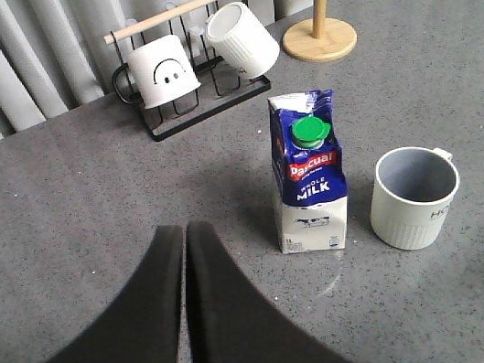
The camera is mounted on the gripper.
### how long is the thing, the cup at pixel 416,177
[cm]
11.9cm

